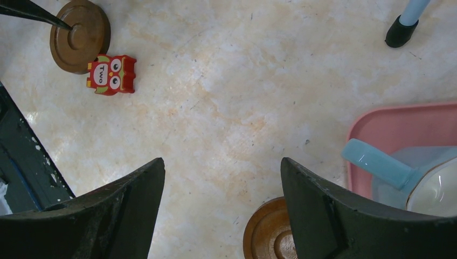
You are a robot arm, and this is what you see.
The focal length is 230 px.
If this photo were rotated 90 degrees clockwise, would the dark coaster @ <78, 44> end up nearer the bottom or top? top
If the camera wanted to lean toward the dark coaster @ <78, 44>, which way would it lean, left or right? left
